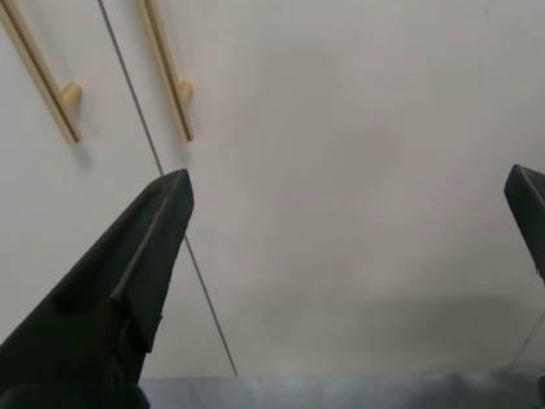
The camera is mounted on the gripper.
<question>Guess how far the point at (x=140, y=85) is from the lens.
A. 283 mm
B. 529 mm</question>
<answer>A.</answer>
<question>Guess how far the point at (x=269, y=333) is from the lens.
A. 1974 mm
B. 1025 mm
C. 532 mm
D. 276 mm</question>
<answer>C.</answer>
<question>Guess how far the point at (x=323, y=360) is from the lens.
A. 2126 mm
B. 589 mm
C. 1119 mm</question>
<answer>B.</answer>
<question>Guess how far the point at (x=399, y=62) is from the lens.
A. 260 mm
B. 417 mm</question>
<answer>A.</answer>
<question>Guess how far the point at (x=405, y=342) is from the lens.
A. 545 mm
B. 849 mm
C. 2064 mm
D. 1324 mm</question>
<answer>A.</answer>
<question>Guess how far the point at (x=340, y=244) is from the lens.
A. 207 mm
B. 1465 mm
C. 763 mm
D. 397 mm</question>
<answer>D.</answer>
